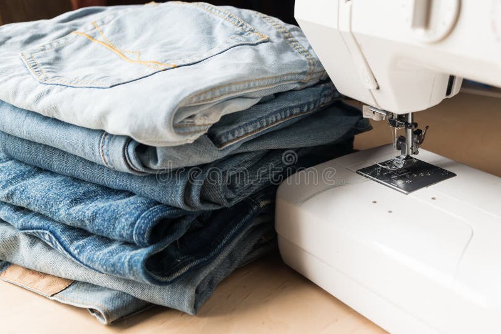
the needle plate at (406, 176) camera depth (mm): 751
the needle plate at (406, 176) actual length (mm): 90
